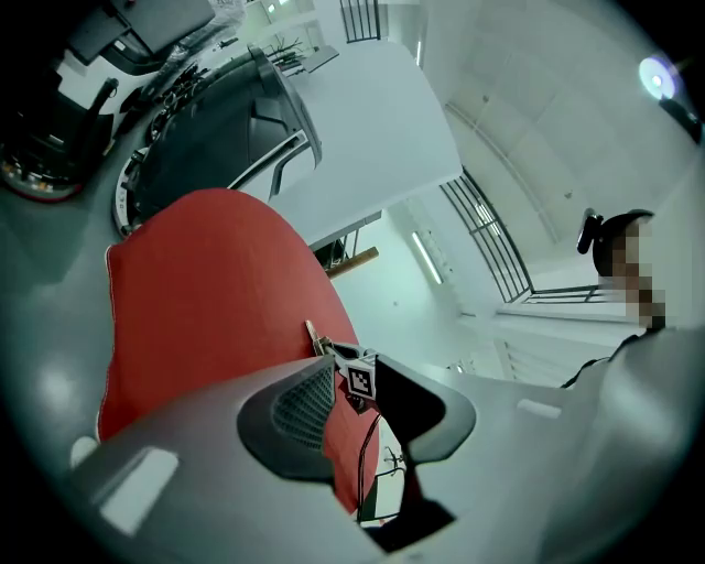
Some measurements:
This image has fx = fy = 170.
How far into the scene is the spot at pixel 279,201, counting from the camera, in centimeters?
113 cm.
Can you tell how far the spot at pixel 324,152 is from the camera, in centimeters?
116 cm.
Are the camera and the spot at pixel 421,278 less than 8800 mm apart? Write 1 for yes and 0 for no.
1
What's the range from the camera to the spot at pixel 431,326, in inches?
141 in.
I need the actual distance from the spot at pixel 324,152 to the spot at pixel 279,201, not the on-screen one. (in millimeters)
548 mm.
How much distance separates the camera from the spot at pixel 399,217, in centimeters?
383 cm.
